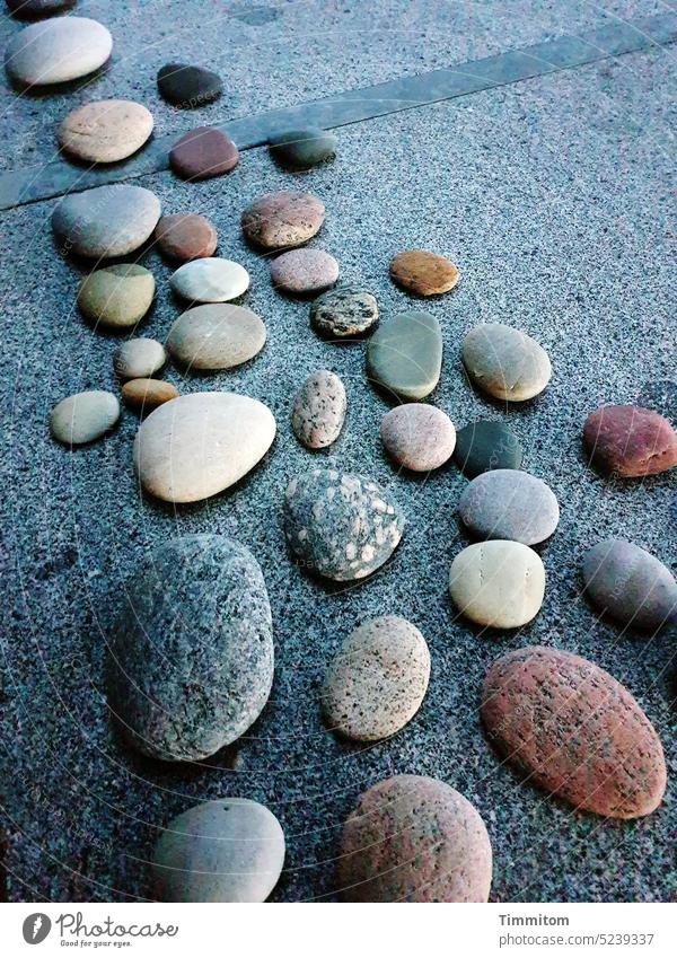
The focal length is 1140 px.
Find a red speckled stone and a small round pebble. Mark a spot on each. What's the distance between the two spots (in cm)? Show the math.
Red speckled stone: at (573, 732), depth ≈ 49.0 cm
Small round pebble: at (414, 845), depth ≈ 45.3 cm
Gap in the image plane ≈ 8.0 cm
Depth gap = 49.0 - 45.3 = 3.7 cm
Straight-line distance = √(gap in the image plane² + depth gap²) = √(8.0² + 3.7²) = 8.8 cm
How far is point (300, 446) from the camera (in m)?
0.604
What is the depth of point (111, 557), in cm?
56.2
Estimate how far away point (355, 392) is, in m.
0.631
